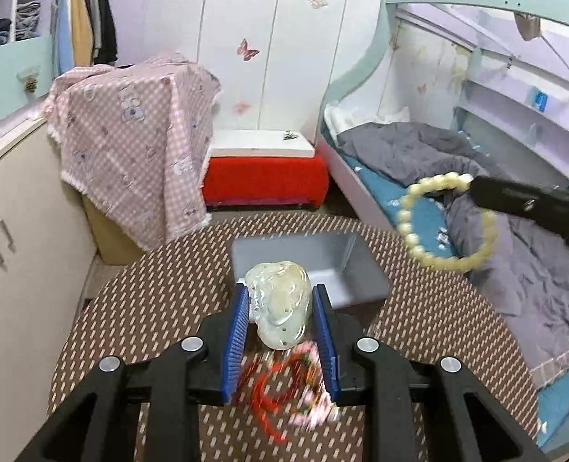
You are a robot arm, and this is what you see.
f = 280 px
How far away from the viewer does pixel <214, 126> sit? Reply in plain English.
153.0 centimetres.

Estimate depth: pixel <238, 432>. Reply in plain English.
Close to 18.6 centimetres.

Tell me the distance from the viewpoint to pixel <270, 455>. Reply in plain English.
Its depth is about 17.2 centimetres.

